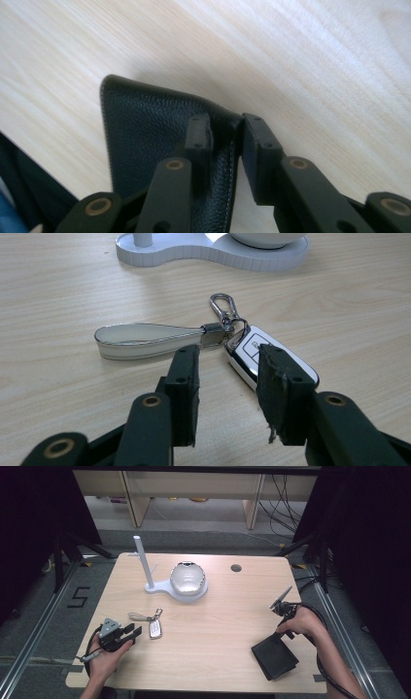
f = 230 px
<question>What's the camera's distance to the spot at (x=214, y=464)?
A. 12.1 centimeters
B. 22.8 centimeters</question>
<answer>A</answer>
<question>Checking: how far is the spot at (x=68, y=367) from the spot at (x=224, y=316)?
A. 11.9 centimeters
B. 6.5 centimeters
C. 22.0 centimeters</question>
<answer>A</answer>
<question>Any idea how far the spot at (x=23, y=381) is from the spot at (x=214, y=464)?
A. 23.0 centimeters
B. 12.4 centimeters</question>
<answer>B</answer>
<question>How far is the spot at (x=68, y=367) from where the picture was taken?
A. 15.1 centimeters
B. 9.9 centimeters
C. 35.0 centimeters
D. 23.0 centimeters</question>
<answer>A</answer>
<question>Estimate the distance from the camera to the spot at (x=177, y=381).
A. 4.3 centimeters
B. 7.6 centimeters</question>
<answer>B</answer>
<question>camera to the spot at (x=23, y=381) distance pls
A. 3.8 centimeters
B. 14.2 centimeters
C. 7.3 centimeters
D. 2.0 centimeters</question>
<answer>B</answer>
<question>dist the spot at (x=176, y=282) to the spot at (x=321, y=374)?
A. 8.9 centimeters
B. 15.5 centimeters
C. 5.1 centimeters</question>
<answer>B</answer>
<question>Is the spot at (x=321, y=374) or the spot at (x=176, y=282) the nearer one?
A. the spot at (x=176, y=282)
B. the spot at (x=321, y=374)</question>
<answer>B</answer>
